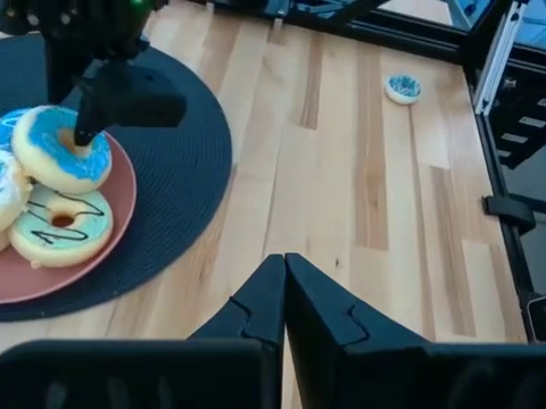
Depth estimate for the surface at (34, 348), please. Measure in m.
Somewhere near 0.034 m.
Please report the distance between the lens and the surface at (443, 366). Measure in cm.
About 3.6 cm from the camera.
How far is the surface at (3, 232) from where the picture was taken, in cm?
I'd estimate 28.9 cm.
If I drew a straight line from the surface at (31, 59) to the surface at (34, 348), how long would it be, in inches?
Close to 21.1 in.
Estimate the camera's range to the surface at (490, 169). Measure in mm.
That's 501 mm.
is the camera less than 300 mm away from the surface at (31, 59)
No.
